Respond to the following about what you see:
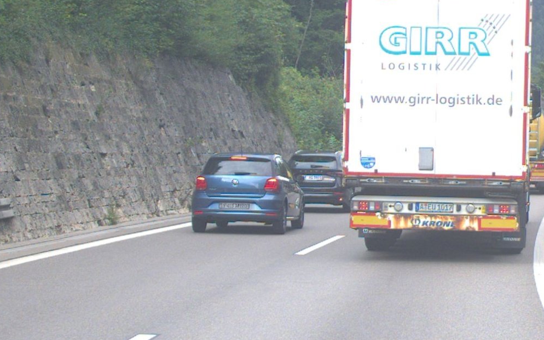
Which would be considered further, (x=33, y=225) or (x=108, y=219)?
(x=108, y=219)

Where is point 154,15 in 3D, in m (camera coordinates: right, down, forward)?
(-2.75, -3.60, 44.14)

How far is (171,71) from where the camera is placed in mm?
45551

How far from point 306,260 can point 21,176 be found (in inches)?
243

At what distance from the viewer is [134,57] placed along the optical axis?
137 feet

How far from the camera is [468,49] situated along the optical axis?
2480 cm

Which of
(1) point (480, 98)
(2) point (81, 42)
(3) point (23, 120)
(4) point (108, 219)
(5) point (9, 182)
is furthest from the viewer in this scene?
(2) point (81, 42)

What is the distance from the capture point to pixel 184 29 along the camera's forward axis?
4578 centimetres

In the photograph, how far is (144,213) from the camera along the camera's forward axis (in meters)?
37.6

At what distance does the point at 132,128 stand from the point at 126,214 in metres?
3.42

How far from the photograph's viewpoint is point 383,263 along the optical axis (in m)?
25.9

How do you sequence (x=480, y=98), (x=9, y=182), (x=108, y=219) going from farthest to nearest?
(x=108, y=219) > (x=9, y=182) > (x=480, y=98)

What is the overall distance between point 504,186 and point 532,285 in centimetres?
273

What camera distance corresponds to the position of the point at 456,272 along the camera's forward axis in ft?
79.9

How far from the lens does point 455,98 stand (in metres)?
24.8

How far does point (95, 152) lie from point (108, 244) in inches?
264

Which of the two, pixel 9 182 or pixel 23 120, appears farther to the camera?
pixel 23 120

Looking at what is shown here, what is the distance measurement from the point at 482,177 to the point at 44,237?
28.4 feet

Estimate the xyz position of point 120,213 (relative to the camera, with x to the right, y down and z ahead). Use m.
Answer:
(-2.88, 0.82, 35.70)

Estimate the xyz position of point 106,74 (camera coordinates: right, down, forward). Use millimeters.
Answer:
(-3401, -1958, 38891)

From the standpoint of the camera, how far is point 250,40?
5210 centimetres

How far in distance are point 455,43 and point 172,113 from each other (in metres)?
19.6

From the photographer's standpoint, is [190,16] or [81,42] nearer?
[81,42]
